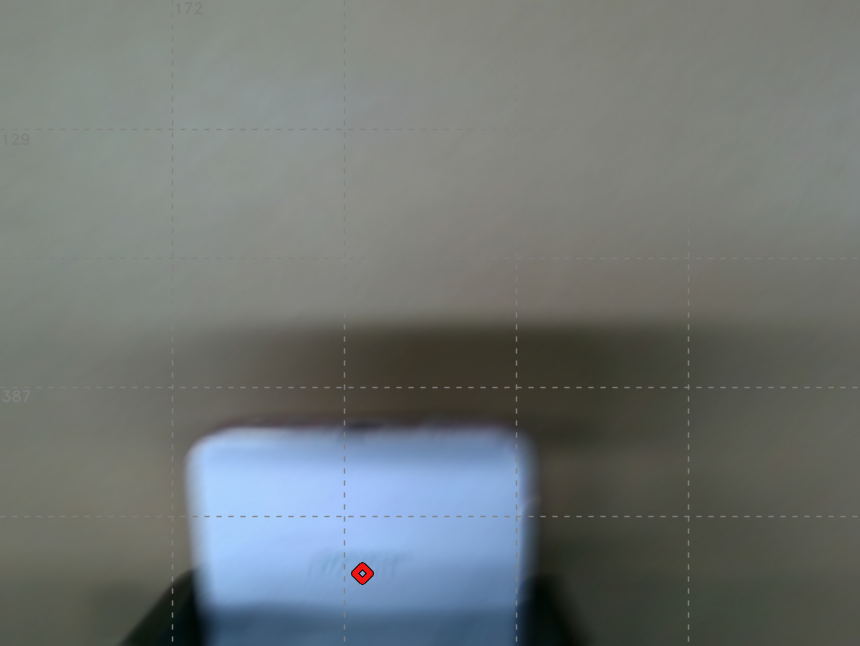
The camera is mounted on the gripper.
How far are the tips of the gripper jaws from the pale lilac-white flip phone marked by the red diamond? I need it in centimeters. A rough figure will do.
3
